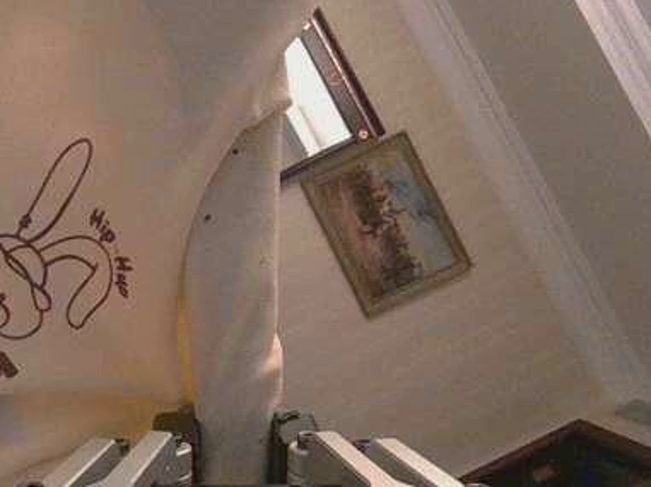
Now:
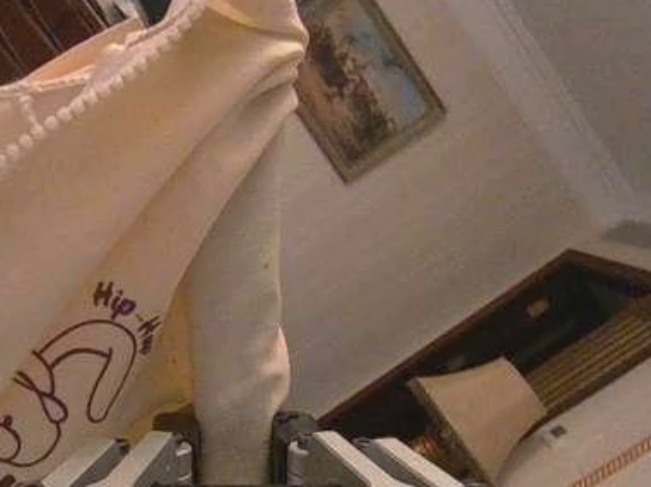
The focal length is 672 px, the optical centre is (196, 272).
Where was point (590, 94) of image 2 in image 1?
[610, 272]
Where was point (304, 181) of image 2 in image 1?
[327, 309]
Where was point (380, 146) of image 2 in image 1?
[404, 287]
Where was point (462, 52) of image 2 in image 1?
[492, 213]
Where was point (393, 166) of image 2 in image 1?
[415, 309]
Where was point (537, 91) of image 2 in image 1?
[560, 261]
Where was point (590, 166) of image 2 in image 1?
[605, 341]
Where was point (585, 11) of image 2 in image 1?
[612, 193]
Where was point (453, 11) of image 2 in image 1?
[488, 175]
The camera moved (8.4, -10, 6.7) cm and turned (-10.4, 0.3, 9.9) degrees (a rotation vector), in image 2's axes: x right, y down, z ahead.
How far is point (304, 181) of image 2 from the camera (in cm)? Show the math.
In image 1: (327, 309)
Lens distortion: small
With the camera's turn undone = (327, 309) rotated by (10.4, -0.3, -9.9) degrees = (318, 164)
Shift in y = 164 - 181 = -17 px
Pixels from centre = 164 - 272 = -108 px
Depth = (focal length * move down - pixels from centre * move ahead) / shift = (672 * (-10) - (-108) * 6.7) / (-17) = (-6720 - (-723.6)) / (-17) = -5996.4 / (-17) = 352.7 cm
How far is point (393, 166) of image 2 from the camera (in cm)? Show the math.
In image 1: (415, 309)
Lens distortion: small
With the camera's turn undone = (415, 309) rotated by (10.4, -0.3, -9.9) degrees = (406, 149)
Shift in y = 149 - 166 = -17 px
Pixels from centre = 149 - 272 = -123 px
Depth = (focal length * move down - pixels from centre * move ahead) / shift = (672 * (-10) - (-123) * 6.7) / (-17) = (-6720 - (-824.1)) / (-17) = -5895.9 / (-17) = 346.8 cm
